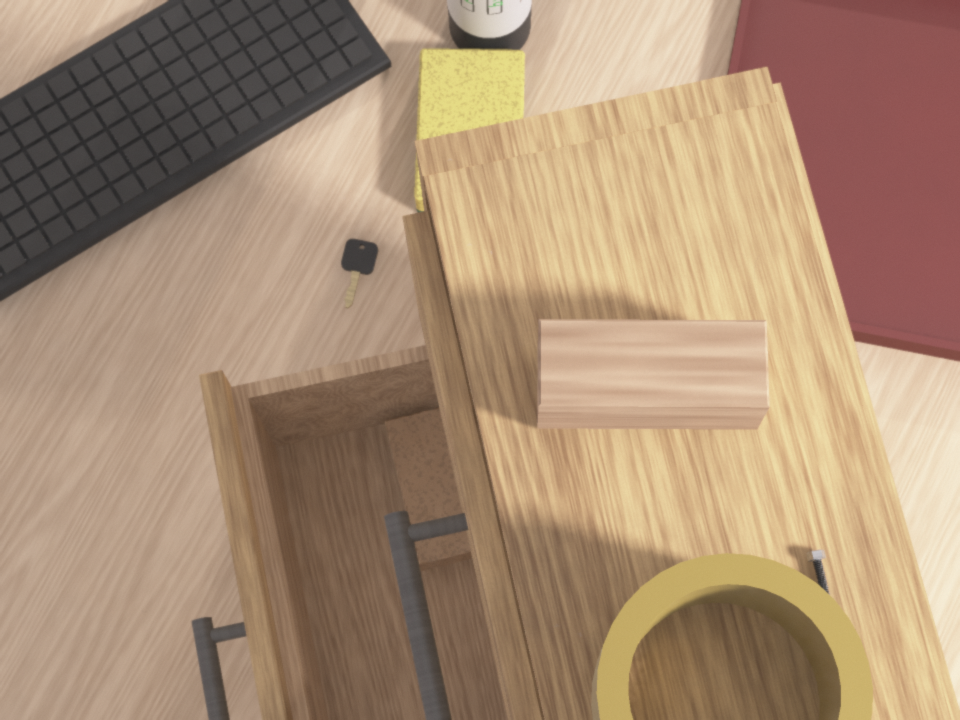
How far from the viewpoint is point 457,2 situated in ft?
4.129

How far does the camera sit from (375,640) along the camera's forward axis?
1035 mm

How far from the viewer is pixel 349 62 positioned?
51.83 inches

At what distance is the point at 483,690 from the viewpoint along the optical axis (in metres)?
1.027

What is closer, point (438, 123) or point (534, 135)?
point (534, 135)

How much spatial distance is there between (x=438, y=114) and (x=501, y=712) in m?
0.455

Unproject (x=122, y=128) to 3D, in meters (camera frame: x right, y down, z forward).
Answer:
(-0.254, -0.165, 1.302)

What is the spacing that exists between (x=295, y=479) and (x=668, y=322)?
410mm

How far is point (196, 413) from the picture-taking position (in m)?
1.263

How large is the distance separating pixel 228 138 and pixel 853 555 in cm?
70.7

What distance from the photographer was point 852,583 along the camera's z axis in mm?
712

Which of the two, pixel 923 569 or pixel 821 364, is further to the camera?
pixel 923 569

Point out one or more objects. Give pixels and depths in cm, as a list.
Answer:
- key (358,263): 128.6 cm

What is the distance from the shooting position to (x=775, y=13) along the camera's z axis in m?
1.333

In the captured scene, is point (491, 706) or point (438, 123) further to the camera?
point (438, 123)

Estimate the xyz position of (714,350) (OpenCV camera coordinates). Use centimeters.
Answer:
(8.9, -0.4, 69.9)

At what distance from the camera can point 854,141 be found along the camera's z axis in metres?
1.305

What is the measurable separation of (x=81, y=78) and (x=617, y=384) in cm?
73.5
